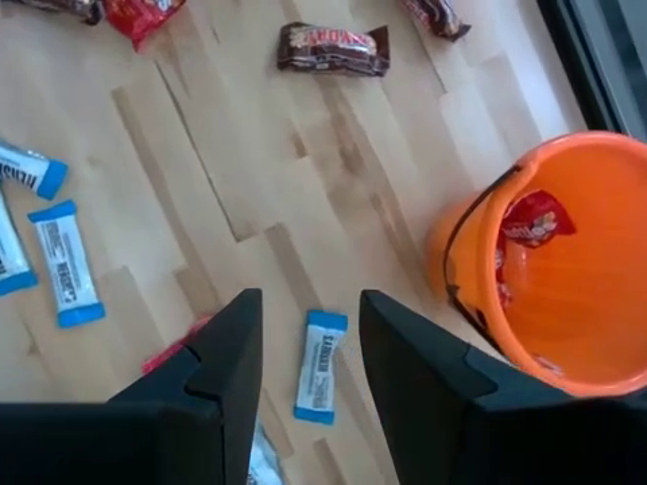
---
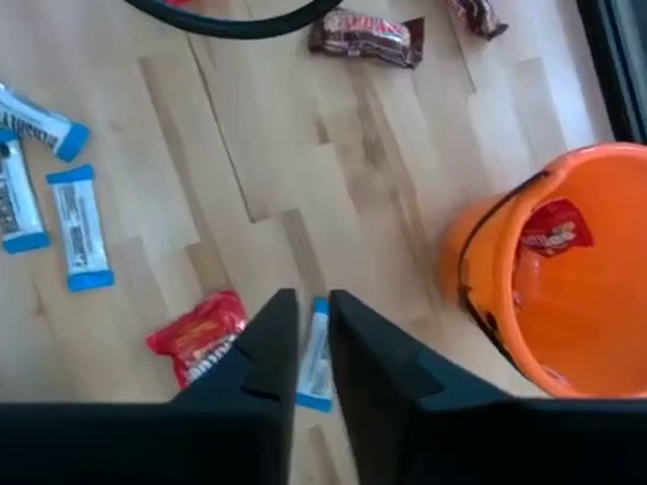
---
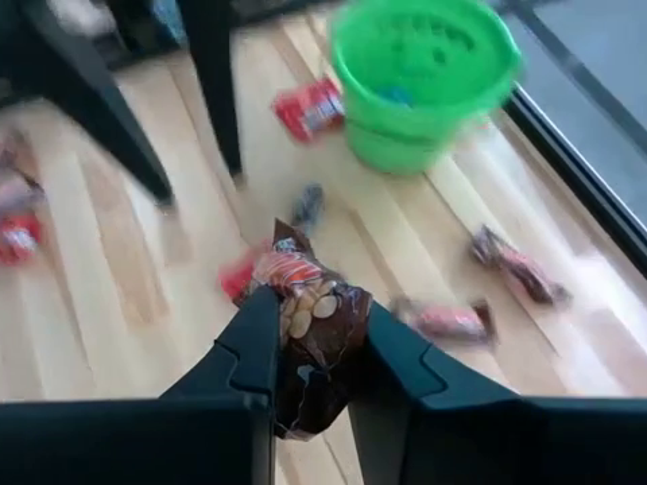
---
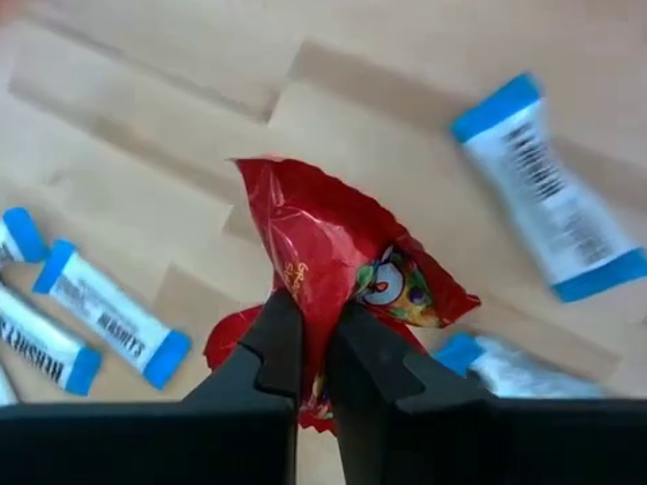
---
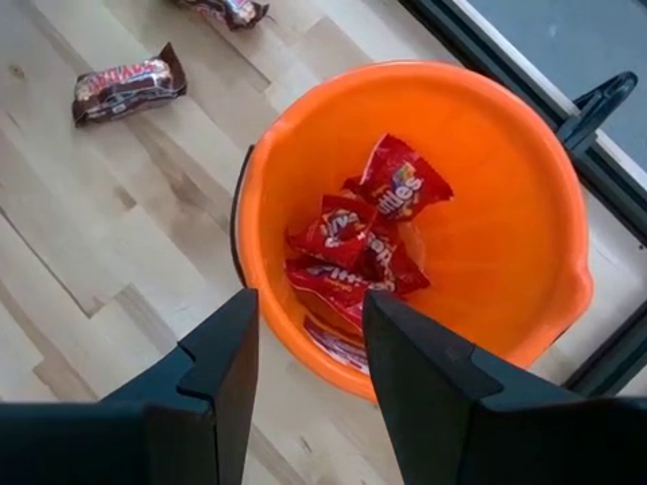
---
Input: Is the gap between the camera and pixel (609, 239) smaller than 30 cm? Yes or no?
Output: no
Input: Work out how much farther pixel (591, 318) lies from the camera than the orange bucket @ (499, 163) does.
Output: 10.2 cm
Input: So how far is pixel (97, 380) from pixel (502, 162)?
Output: 31.4 cm
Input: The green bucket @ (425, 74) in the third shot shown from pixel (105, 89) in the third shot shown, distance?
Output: 43.8 cm
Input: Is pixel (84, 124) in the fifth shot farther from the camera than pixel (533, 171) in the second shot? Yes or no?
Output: no
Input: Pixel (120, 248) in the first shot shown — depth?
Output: 33.8 cm
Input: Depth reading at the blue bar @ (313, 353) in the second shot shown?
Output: 36.3 cm
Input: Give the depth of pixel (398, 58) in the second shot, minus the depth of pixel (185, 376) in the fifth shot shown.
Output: 30.6 cm
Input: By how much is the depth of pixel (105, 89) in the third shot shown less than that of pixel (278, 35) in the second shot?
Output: 23.0 cm
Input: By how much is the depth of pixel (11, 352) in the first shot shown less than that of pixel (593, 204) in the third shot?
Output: 17.8 cm
